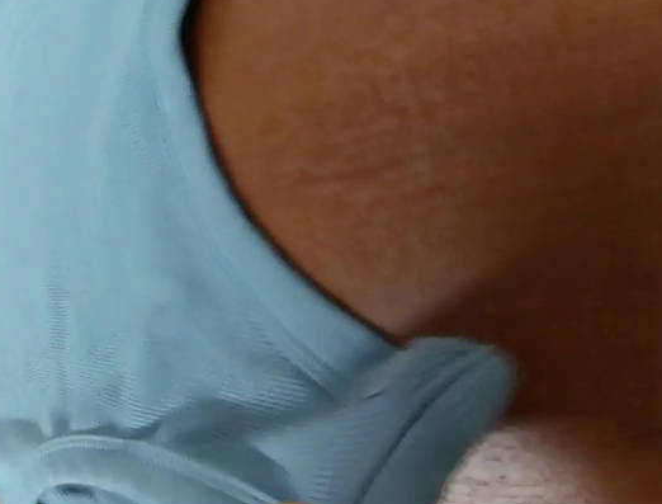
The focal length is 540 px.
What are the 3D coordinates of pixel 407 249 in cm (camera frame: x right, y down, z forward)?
(1.8, -0.1, 12.5)

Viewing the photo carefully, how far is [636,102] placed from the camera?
0.307 ft

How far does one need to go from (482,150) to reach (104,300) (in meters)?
0.142

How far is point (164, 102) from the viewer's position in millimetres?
158

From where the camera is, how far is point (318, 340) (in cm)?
13.6

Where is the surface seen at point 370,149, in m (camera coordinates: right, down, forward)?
(0.009, -0.025, 0.127)

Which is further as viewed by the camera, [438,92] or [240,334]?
[240,334]

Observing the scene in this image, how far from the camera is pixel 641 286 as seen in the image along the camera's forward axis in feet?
0.318

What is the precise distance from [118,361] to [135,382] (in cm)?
1.1

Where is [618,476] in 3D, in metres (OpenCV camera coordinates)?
(0.065, 0.052, 0.101)

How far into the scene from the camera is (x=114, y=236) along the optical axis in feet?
0.580

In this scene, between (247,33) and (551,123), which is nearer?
(551,123)

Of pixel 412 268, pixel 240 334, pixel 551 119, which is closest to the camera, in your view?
pixel 551 119

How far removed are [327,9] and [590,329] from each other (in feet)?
0.333

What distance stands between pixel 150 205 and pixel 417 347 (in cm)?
9.7

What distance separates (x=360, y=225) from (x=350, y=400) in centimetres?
4.4

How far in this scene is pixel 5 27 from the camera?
0.228m

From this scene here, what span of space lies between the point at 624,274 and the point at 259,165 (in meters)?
0.098

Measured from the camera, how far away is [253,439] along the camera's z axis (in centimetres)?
14.9

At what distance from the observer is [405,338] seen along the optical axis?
5.00 inches

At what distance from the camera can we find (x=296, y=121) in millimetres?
138

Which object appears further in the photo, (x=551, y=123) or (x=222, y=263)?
(x=222, y=263)

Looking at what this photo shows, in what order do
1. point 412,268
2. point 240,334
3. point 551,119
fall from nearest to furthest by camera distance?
point 551,119, point 412,268, point 240,334
